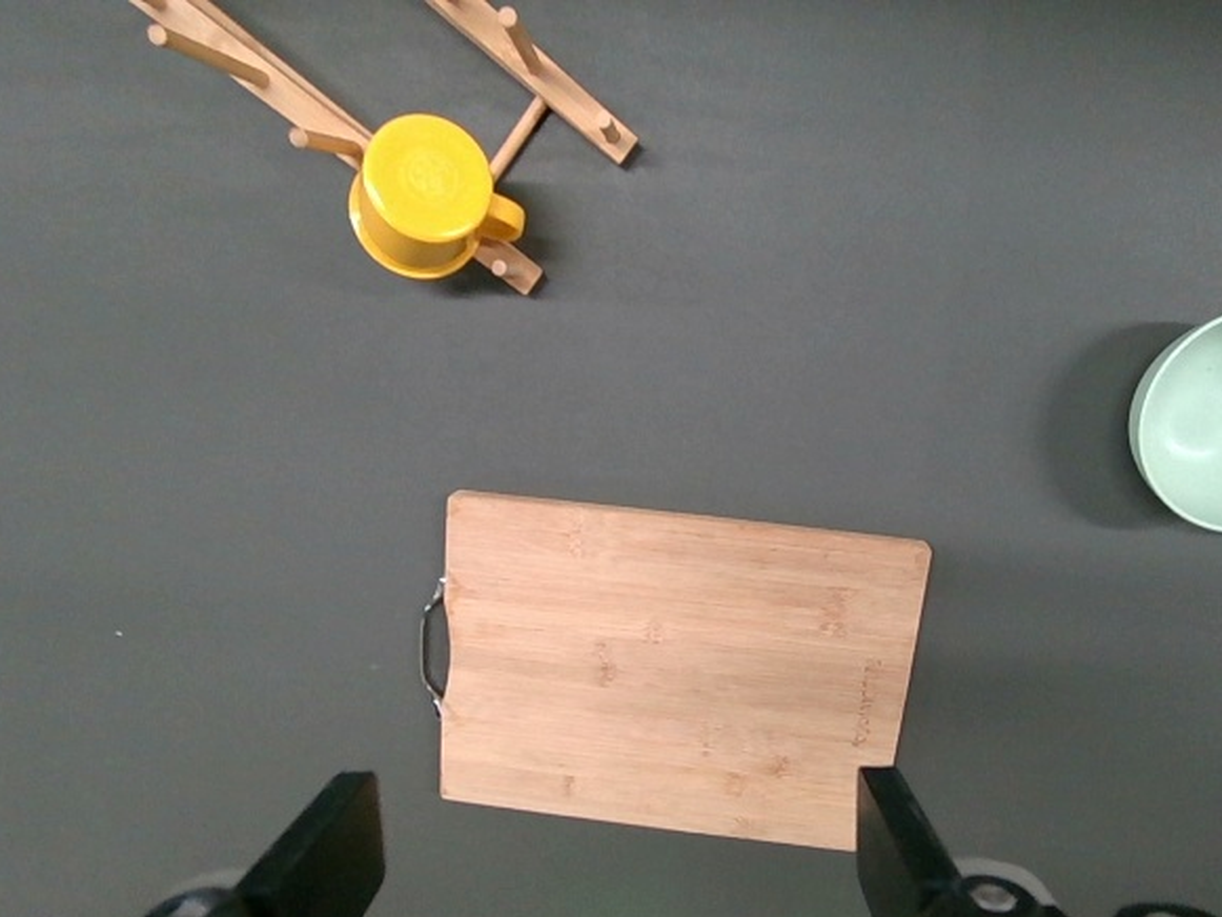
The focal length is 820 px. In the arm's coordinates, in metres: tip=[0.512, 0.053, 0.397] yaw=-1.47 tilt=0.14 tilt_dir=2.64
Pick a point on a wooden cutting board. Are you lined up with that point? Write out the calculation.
Wooden cutting board: pixel (659, 671)
Where the gripper would land: (705, 483)
Gap right in the image ≈ -0.035 m
Gap up in the image ≈ -0.134 m
Image right, in the arm's axes = (cos(yaw), sin(yaw)) = (cos(-1.47), sin(-1.47)) = (0.101, -0.995)
Image up, in the arm's axes = (-sin(yaw), cos(yaw)) = (0.995, 0.101)
Move = gap right × image right + gap up × image up = -0.035 × (0.101, -0.995) + (-0.134) × (0.995, 0.101) = (-0.137, 0.021) m
Target = tip + move = (0.512, 0.053) + (-0.137, 0.021) = (0.375, 0.074) m
Distance to move = √((-0.137)² + 0.021²) = 0.139 m
Lined up (within 0.02 m)? 0.139 ≥ 0.02, so no
